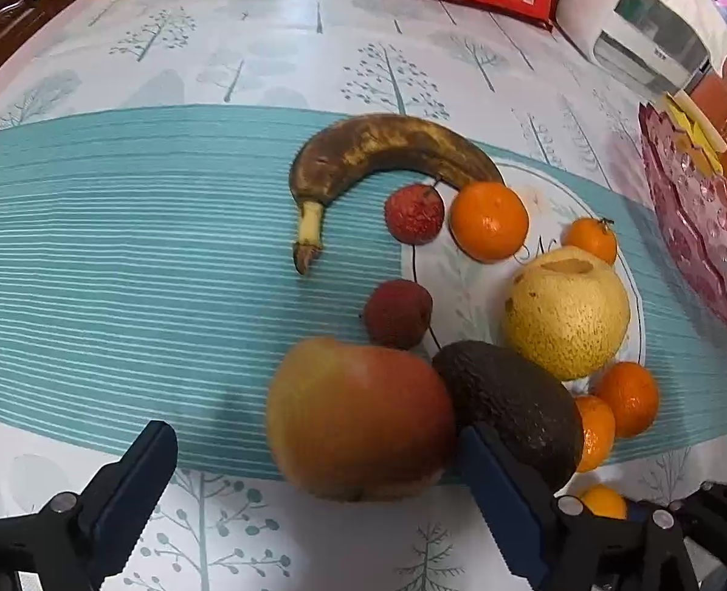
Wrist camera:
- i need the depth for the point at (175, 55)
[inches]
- Depth: 9.8 inches.
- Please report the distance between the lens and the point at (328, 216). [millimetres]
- The camera is 202 millimetres from the point at (328, 216).
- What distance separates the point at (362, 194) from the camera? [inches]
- Depth: 8.4 inches.
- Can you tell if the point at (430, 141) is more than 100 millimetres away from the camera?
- Yes
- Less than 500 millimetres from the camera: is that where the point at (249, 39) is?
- Yes
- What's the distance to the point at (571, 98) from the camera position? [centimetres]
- It's roughly 35.0 centimetres from the lens.
